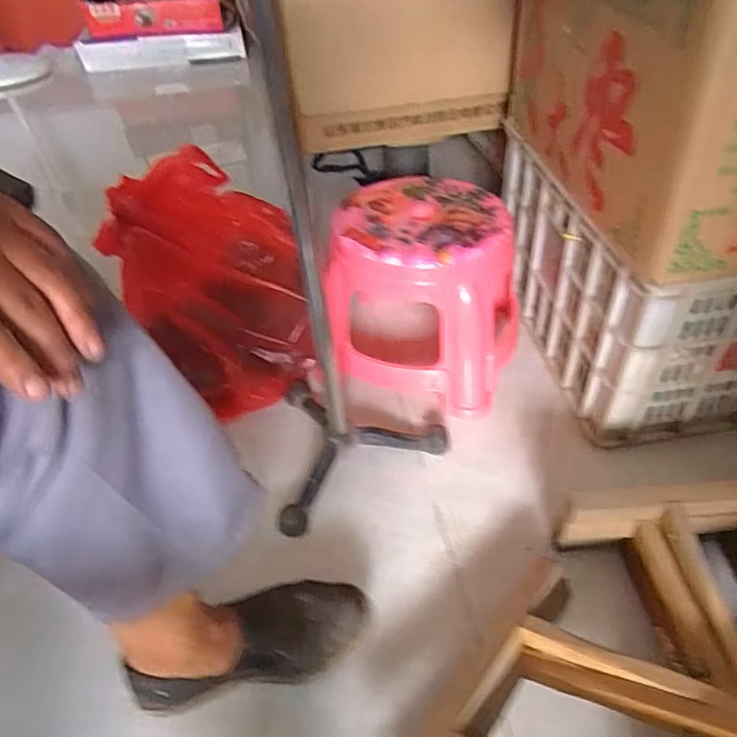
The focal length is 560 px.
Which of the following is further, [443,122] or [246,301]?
[443,122]

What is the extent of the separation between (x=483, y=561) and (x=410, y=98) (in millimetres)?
775

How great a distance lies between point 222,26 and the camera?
2.337m

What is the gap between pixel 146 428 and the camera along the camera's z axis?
0.400 m

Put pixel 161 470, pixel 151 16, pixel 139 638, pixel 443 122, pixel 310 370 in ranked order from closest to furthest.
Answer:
pixel 161 470
pixel 139 638
pixel 310 370
pixel 443 122
pixel 151 16

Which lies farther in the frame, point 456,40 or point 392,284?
point 456,40

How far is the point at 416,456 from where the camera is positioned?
0.791 m

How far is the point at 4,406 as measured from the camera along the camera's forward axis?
32.5cm

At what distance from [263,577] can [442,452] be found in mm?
295

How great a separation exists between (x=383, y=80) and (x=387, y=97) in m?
0.026

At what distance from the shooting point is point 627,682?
1.523 feet

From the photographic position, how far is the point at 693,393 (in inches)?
28.99

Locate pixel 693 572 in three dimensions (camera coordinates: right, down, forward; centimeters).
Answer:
(32.9, 20.5, 52.7)

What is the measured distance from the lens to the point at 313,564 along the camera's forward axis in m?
0.674

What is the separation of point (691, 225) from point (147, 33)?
2.489 metres

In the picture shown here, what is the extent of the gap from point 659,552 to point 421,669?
0.281 metres

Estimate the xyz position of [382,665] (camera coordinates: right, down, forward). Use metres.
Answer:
(0.017, 0.320, 0.580)

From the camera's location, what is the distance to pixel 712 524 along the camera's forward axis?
0.597 m

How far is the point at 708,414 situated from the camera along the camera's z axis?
0.797 m

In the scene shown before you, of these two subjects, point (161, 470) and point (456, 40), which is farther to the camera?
point (456, 40)

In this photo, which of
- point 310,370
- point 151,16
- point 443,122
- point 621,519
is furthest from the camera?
point 151,16

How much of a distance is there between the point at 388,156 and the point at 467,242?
24.58 inches

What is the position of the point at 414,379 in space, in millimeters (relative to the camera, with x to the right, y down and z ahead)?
(74, 19, 837)
